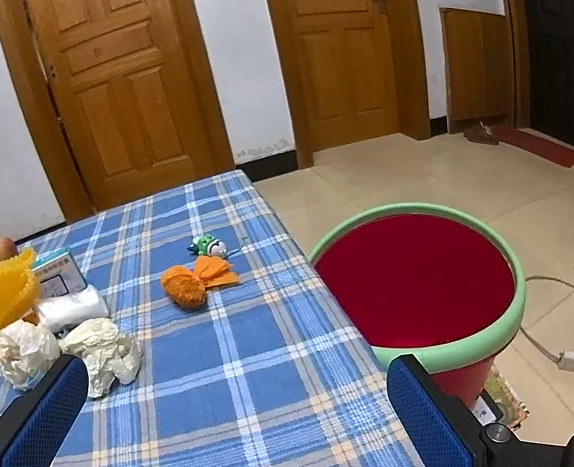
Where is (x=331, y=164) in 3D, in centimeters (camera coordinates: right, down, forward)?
(26.2, -39.8, 202.4)

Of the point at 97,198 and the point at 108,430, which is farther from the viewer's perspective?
the point at 97,198

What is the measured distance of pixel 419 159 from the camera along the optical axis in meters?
1.949

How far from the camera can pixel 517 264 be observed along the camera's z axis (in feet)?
0.988

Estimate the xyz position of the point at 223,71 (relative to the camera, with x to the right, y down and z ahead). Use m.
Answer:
(-0.295, -0.816, 1.638)

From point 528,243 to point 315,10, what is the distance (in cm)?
167.5

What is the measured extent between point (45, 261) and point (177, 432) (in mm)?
249

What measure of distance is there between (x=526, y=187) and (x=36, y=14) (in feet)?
9.074

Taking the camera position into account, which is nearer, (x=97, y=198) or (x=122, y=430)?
(x=122, y=430)

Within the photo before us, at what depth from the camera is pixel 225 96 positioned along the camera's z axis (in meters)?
1.700

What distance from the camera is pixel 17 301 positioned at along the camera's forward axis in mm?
234

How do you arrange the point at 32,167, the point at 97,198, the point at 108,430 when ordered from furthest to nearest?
the point at 97,198 > the point at 32,167 > the point at 108,430

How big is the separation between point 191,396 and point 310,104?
6.864ft

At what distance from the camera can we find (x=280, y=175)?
2.007 m

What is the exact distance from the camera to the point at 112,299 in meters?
0.326

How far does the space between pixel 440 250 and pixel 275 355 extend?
283 millimetres

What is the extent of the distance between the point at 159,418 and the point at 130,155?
1969mm

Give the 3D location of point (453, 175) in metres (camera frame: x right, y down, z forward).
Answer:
(0.884, -0.311, 1.718)

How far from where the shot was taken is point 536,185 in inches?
60.23

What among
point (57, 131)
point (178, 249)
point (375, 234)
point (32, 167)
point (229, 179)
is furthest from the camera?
point (57, 131)

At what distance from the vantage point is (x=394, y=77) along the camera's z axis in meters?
2.192

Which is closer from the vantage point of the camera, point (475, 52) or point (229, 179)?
point (229, 179)

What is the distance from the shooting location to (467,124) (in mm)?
2286
